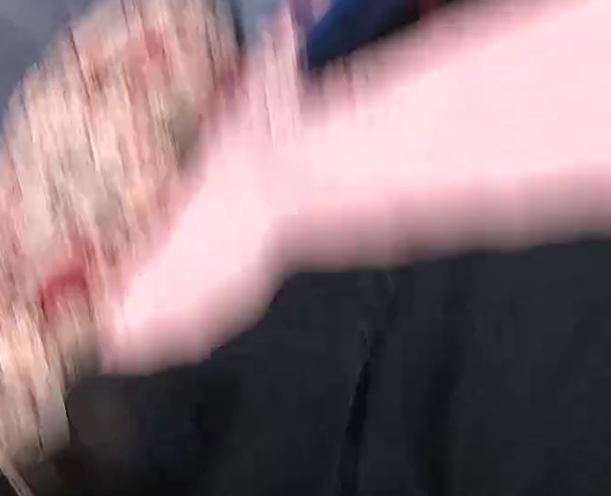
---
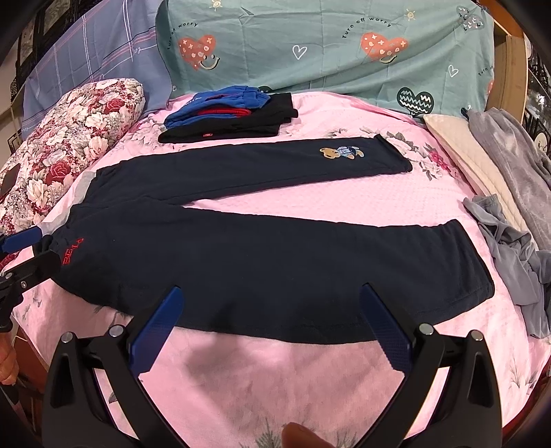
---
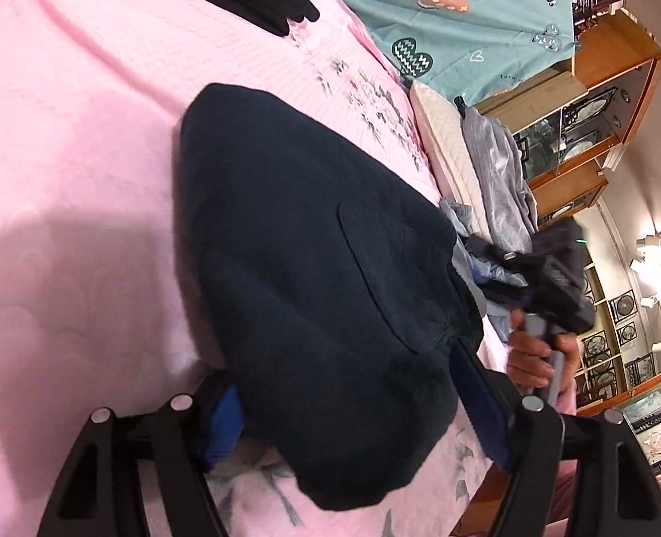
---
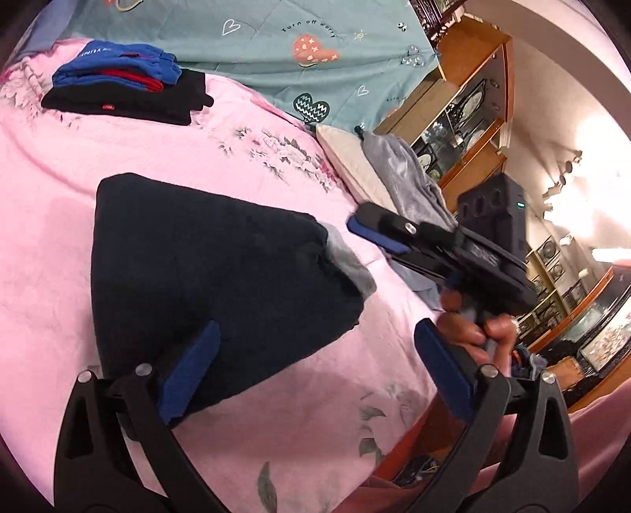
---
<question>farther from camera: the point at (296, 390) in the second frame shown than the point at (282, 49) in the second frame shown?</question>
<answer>Nope.</answer>
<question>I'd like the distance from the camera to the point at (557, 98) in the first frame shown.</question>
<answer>It's 22.8cm away.</answer>
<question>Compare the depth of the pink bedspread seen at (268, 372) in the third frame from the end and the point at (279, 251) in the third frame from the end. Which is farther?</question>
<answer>The point at (279, 251) in the third frame from the end, it's more distant.</answer>
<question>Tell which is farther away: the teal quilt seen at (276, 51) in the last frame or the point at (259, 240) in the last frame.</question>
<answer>The teal quilt seen at (276, 51) in the last frame lies farther out.</answer>
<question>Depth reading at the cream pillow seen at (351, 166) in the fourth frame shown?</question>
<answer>Around 68.9cm.</answer>
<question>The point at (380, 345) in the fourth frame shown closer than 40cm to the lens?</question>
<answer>Yep.</answer>
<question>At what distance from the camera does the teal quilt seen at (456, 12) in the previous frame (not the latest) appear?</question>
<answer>Around 49.9cm.</answer>
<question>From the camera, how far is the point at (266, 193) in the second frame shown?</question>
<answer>It's roughly 29.6cm from the lens.</answer>
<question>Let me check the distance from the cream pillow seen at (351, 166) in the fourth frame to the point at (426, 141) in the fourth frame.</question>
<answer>It's about 116.3cm.</answer>
